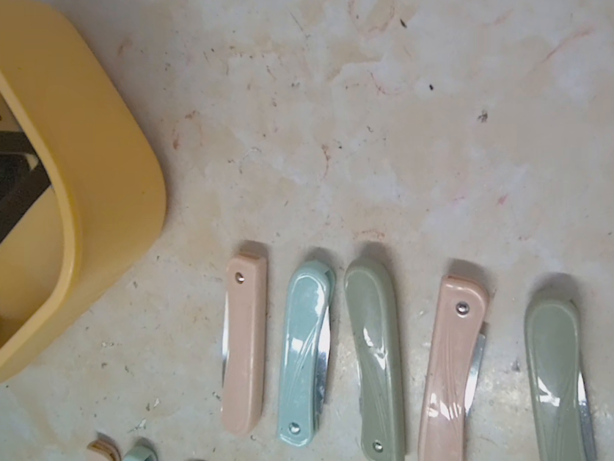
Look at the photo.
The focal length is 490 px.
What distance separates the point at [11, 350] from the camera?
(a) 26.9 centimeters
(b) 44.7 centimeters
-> a
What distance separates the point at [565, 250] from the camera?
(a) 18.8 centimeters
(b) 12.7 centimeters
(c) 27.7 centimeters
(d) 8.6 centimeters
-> a
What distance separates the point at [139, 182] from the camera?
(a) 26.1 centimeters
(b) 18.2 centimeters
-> a
